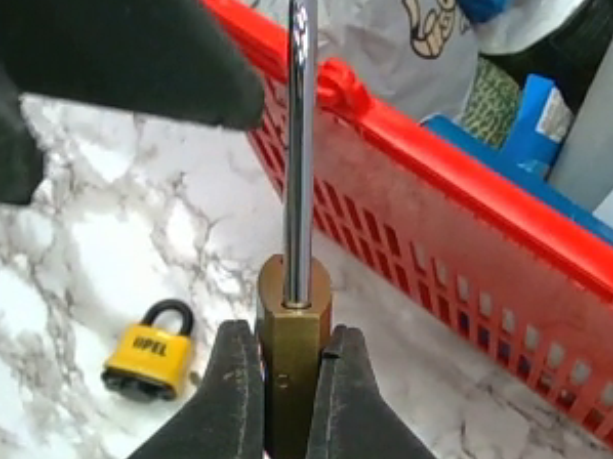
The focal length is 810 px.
Compute the depth of pixel 107,265 in camera coordinates.
a) 86.4 cm b) 38.5 cm c) 57.6 cm
-> c
Looking at this photo, is pixel 52,187 or pixel 566,261 farther from where the picture was taken?
a) pixel 52,187 b) pixel 566,261
-> a
I'd like the distance from the camera to pixel 64,382.
a) 27.2 cm b) 74.8 cm c) 38.1 cm d) 53.4 cm
-> d
does pixel 117,289 sit further than 30 cm away from the lens
a) No b) Yes
-> b
Next, the distance between pixel 52,187 and pixel 566,261.
a) 44.5 cm b) 30.2 cm c) 65.6 cm d) 20.5 cm
-> a
how far apart pixel 64,382 and pixel 107,265
a) 4.2 cm b) 8.8 cm
-> b
Guess how far pixel 222,167 is from the lens.
a) 60.8 cm b) 94.4 cm
-> a
